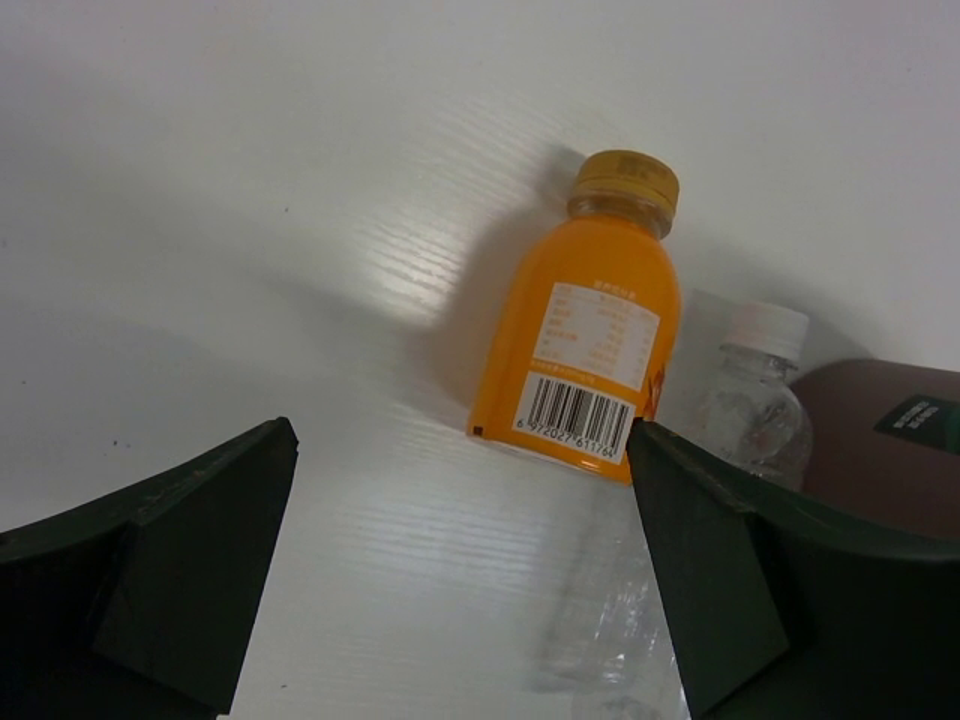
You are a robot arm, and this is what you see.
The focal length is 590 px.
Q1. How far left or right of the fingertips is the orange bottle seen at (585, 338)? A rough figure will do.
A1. right 4 centimeters

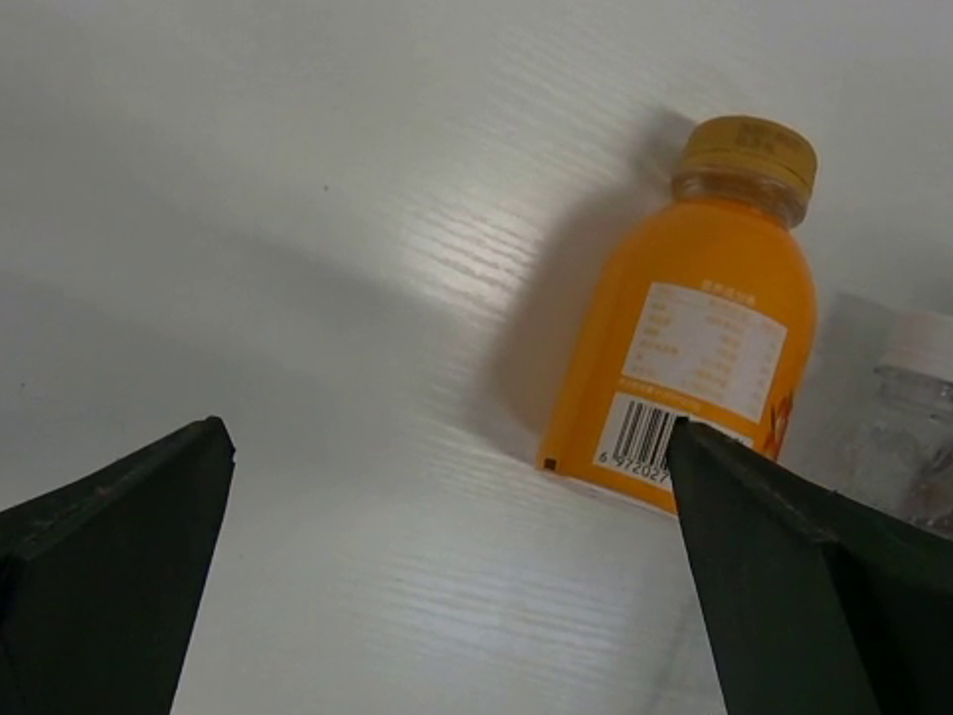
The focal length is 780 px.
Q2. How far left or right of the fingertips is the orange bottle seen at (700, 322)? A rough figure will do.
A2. right 6 centimeters

